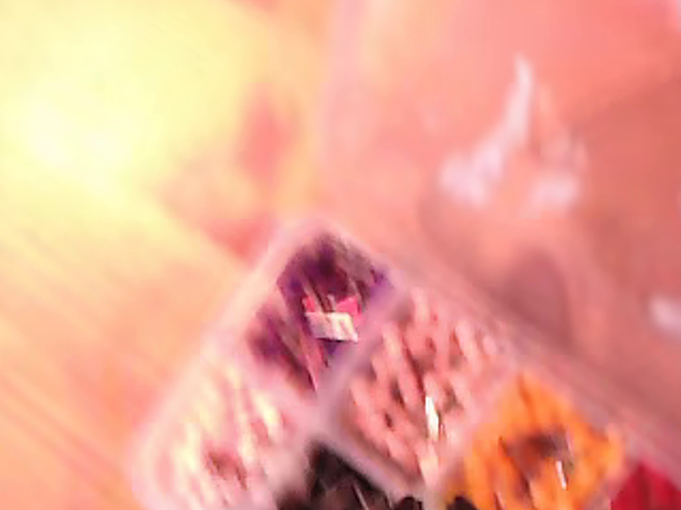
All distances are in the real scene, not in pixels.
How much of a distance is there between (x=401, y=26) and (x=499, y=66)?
0.073 feet

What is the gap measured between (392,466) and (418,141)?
0.208 feet

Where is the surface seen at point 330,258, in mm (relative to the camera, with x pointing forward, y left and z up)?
(189, 2, -1)

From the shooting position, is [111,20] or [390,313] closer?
[390,313]

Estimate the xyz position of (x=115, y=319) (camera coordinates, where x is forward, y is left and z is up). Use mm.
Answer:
(211, 48, -14)

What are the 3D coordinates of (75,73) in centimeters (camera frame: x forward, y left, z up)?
(22.3, 5.8, 4.0)

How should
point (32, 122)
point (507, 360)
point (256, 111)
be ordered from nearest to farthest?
point (507, 360) < point (256, 111) < point (32, 122)

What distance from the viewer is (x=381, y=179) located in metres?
0.191

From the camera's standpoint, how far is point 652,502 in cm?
15.6

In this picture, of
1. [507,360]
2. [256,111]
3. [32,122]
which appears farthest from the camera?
[32,122]

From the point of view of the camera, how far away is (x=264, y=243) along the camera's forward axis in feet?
0.653

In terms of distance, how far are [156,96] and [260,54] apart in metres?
0.025

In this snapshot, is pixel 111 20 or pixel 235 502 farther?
pixel 111 20

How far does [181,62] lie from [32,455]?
3.59 inches

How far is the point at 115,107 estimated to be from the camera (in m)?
0.218

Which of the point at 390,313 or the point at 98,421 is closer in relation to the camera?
the point at 390,313

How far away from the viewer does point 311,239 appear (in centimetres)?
19.4

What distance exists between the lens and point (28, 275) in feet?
0.723

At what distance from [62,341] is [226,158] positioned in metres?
0.054

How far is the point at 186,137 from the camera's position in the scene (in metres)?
0.210

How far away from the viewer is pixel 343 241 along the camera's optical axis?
0.189 metres

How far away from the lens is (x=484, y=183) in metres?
0.184

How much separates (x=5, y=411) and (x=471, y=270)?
0.362 ft
